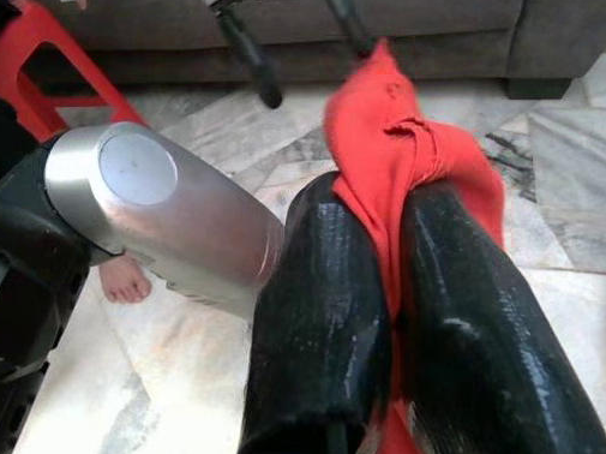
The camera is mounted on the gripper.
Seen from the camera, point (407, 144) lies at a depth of 8 centimeters.
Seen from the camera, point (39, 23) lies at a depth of 93 centimeters.
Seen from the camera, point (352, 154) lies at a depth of 7 centimeters.
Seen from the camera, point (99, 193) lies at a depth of 28 centimeters.
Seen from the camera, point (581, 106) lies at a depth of 103 centimeters.
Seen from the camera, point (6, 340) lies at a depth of 23 centimeters.
